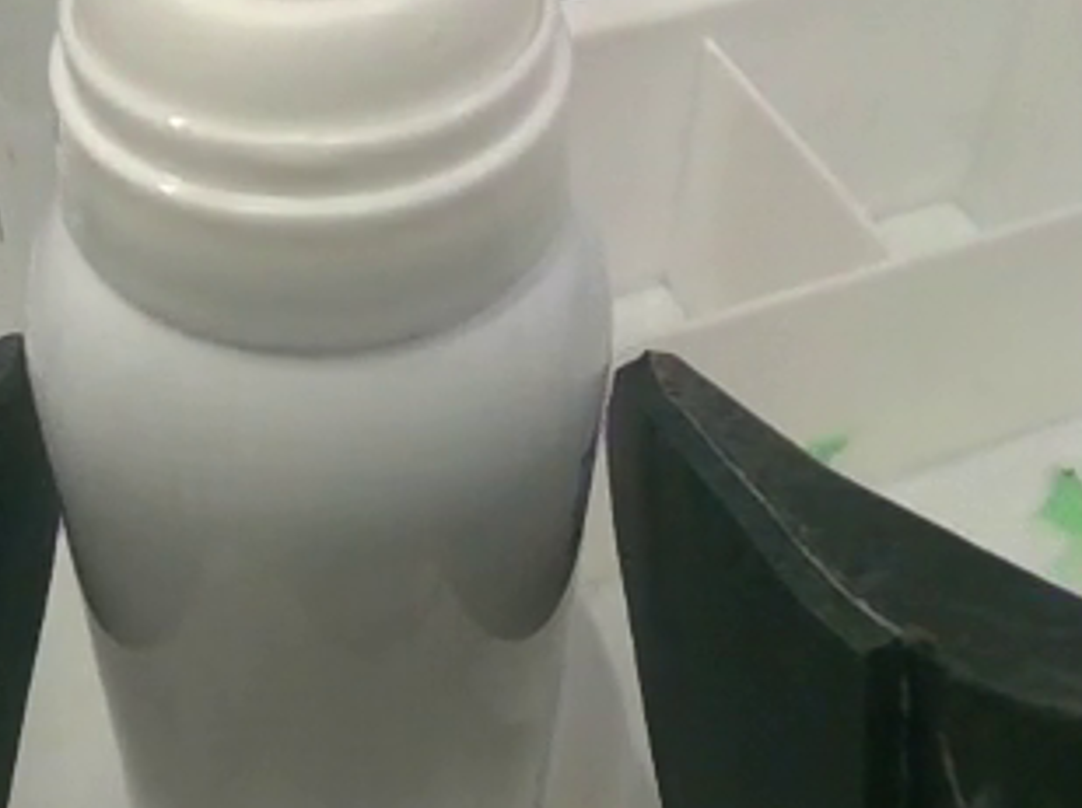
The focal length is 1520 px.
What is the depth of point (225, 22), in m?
0.088
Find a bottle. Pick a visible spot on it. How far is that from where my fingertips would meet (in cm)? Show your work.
Where the fingertips would meet: pixel (329, 385), depth ≈ 14.9 cm
Bottle: pixel (320, 320), depth ≈ 9.5 cm
Ahead = object depth − fingertip depth = 9.5 − 14.9 = -5.4 cm
Right of the fingertips ≈ 0.1 cm
Down from the fingertips ≈ -1.1 cm
Total distance = √(ahead² + right² + down²) = √((-5.4)² + 0.1² + (-1.1)²) = 5.5 cm
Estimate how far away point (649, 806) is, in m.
0.192
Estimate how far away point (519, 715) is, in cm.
13.6
